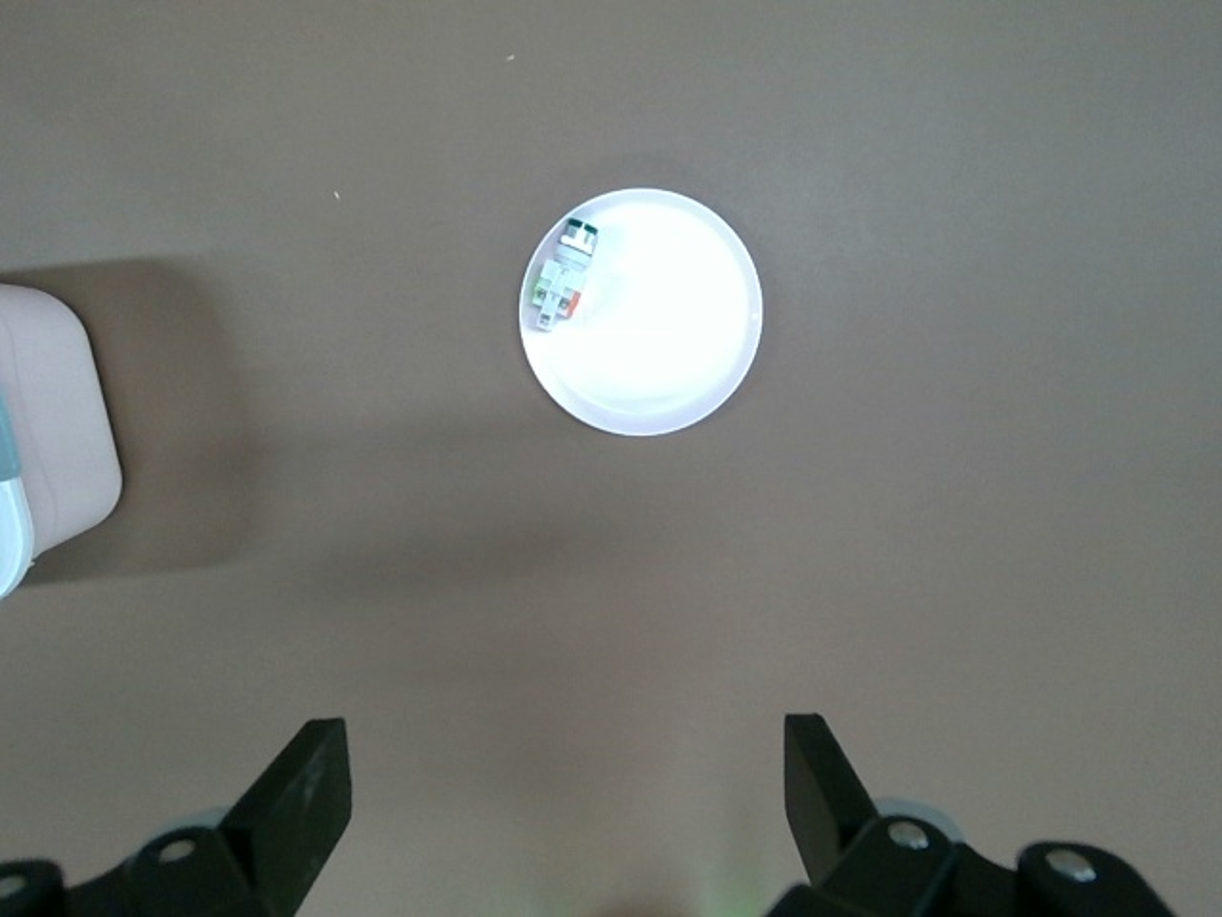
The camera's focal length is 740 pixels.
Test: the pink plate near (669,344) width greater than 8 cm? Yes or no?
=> Yes
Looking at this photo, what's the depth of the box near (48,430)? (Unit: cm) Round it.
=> 51 cm
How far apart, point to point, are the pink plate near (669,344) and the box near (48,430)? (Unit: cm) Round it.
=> 45 cm
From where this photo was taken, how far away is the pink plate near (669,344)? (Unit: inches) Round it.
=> 23 in
